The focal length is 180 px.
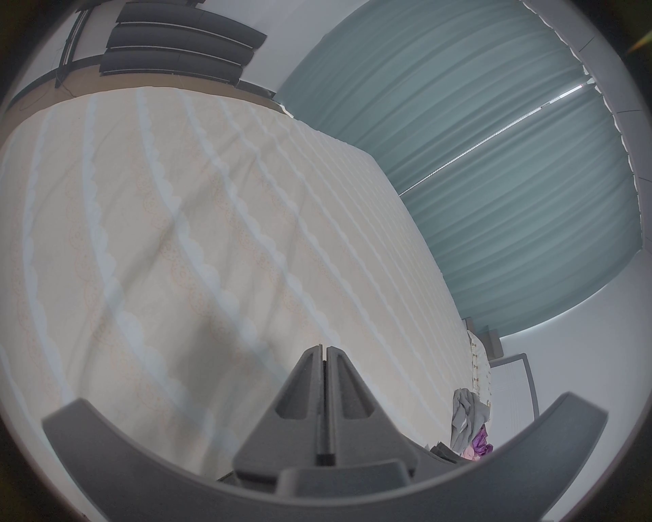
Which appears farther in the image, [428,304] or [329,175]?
[428,304]

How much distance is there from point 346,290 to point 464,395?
698 mm

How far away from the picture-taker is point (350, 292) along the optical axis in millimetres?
273

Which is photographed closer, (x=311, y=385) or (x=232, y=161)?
(x=311, y=385)

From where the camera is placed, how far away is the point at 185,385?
0.303ft

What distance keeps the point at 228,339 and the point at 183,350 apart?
38 millimetres

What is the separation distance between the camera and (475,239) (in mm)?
1110

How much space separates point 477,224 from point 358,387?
1549 mm

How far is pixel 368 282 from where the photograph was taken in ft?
1.059

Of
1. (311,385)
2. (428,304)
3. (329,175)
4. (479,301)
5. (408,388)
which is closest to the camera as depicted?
(311,385)

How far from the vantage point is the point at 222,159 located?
0.199 metres

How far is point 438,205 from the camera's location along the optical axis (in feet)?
3.818

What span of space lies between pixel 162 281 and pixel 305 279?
0.154 m

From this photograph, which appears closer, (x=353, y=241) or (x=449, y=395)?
(x=353, y=241)

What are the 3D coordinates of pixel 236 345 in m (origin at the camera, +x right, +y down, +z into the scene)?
(-0.076, 0.073, 0.134)

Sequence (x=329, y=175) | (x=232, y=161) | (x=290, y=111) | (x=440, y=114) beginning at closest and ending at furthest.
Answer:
(x=232, y=161), (x=329, y=175), (x=440, y=114), (x=290, y=111)

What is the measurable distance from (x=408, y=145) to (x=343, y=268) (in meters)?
1.338

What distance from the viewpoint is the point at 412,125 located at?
1.032 meters

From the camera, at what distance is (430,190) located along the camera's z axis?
1.149 meters

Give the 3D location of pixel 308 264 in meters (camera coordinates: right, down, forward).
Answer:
(-0.022, 0.005, 0.236)

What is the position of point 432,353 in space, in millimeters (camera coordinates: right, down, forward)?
(310, 267, 428)

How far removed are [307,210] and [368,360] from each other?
0.253 meters

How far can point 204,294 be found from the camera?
13.2cm
